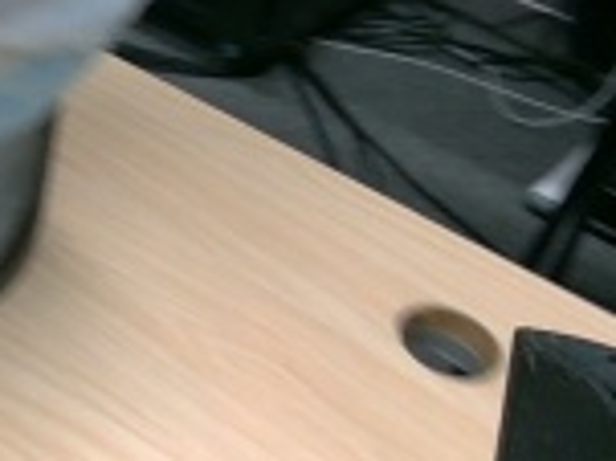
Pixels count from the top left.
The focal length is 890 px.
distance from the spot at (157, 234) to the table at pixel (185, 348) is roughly 3.1 inches
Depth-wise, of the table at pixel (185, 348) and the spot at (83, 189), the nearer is the table at pixel (185, 348).
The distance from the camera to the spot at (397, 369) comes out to 16.3 inches.
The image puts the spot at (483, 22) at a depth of 95.1 inches.
